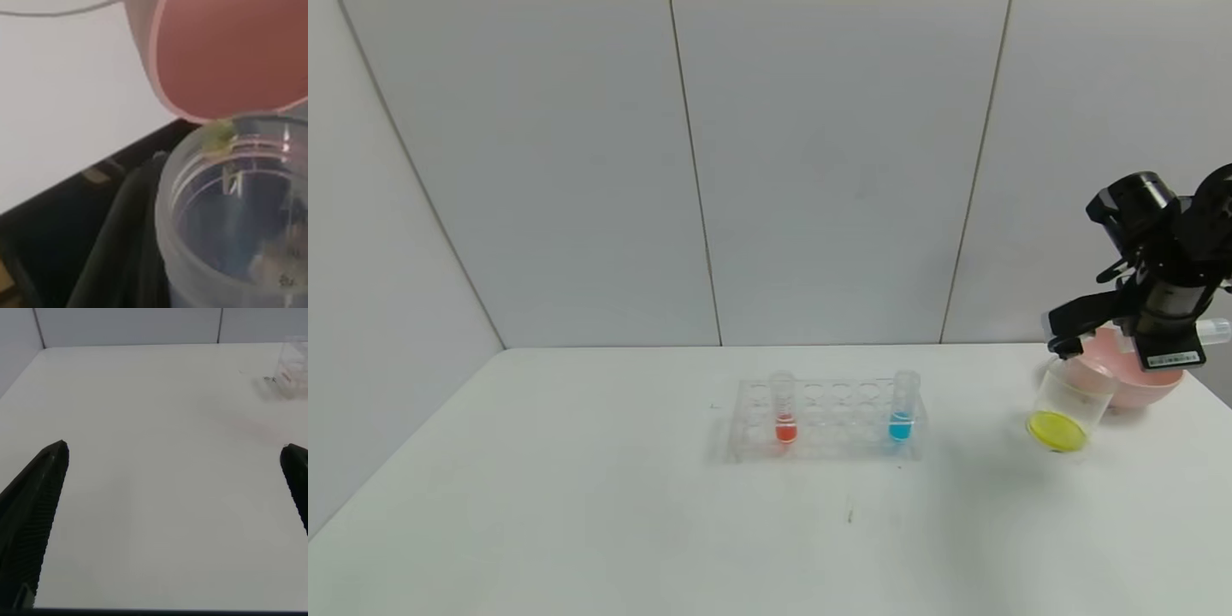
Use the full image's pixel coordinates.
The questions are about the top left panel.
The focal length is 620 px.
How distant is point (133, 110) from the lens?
1.191 ft

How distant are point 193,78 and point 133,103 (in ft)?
0.346

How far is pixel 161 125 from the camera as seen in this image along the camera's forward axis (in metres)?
0.394

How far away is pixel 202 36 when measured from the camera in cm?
27.0

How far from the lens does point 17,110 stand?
0.312 m

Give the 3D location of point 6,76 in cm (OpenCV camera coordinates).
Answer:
(-6.6, -3.4, 28.8)

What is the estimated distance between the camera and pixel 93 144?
1.215 feet

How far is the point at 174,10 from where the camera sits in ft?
0.865

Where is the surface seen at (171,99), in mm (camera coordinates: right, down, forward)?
(7, -19, 223)

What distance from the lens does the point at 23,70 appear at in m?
0.292

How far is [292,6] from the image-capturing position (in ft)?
0.935

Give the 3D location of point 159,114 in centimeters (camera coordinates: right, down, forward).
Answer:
(0.4, -2.4, 38.1)

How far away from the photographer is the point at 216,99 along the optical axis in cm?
25.7

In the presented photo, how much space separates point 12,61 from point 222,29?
0.094m
